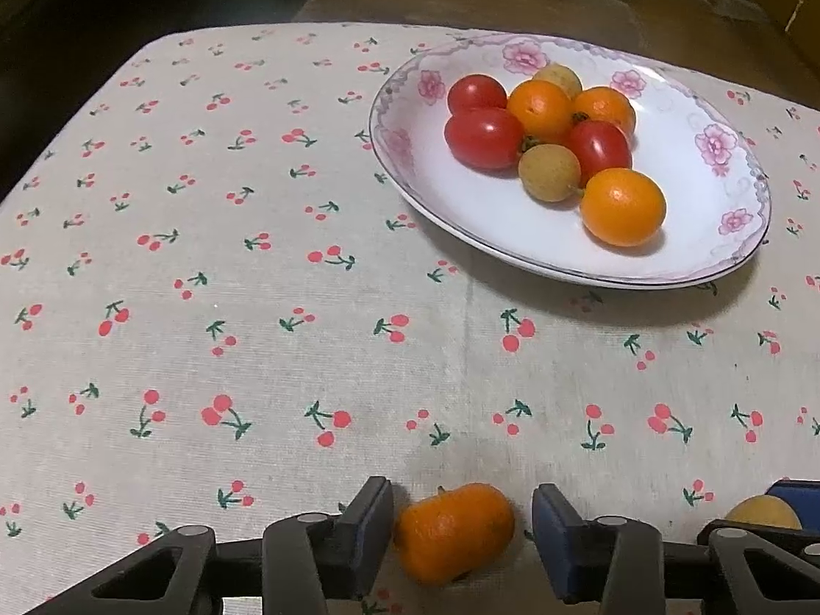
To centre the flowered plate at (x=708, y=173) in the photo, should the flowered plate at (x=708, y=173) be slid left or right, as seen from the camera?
left

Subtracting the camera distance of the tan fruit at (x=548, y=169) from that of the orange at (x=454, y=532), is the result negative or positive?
negative

